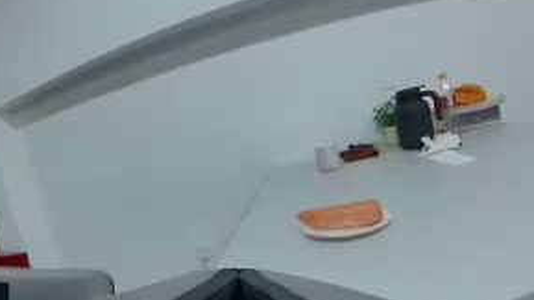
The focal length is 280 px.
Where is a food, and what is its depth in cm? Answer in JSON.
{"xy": [346, 217], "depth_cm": 49.3}
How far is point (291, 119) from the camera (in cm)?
119.2
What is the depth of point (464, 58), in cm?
99.7
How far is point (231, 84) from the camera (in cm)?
123.8
